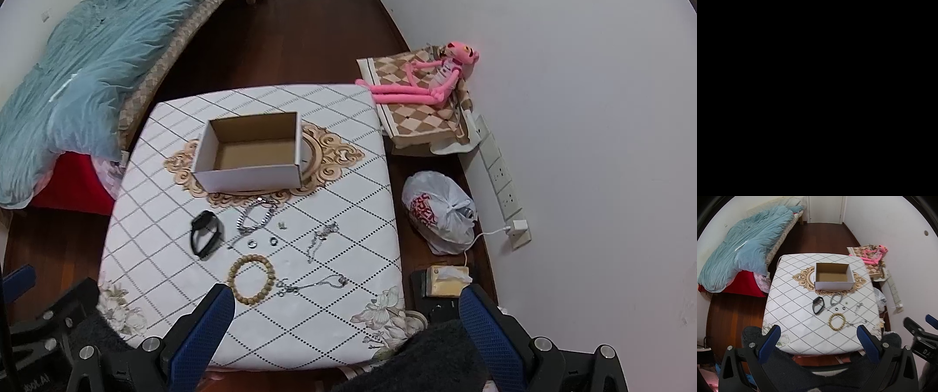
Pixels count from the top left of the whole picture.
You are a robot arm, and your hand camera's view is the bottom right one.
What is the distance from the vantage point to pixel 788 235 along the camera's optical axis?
1.501 m

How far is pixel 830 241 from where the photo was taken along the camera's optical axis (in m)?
1.372

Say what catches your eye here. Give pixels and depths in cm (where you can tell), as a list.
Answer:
- black band [818, 307]
- wooden bead bracelet [837, 322]
- patterned table [802, 328]: 36.4 cm
- silver chain bracelet [836, 299]
- pink plush toy [874, 254]: 77.5 cm
- blue quilt [746, 245]: 39.7 cm

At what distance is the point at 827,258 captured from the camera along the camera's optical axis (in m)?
0.544

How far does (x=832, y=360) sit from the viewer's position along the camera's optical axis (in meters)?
0.655

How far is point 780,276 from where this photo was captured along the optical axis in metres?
0.480

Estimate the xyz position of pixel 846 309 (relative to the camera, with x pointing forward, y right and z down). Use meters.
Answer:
(0.401, 0.126, 0.052)

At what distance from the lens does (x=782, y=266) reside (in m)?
0.515

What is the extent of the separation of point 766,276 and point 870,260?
1011 millimetres

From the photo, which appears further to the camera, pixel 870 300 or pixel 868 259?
pixel 868 259

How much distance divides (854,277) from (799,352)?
0.470 meters

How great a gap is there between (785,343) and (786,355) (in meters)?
0.051

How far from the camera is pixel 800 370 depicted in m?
0.276

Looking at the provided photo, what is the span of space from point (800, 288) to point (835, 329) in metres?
0.254

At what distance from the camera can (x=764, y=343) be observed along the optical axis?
68 millimetres

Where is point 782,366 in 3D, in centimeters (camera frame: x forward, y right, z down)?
(25.7, -13.4, 25.6)

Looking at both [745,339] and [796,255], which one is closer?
[745,339]

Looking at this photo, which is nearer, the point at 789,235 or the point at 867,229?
the point at 867,229
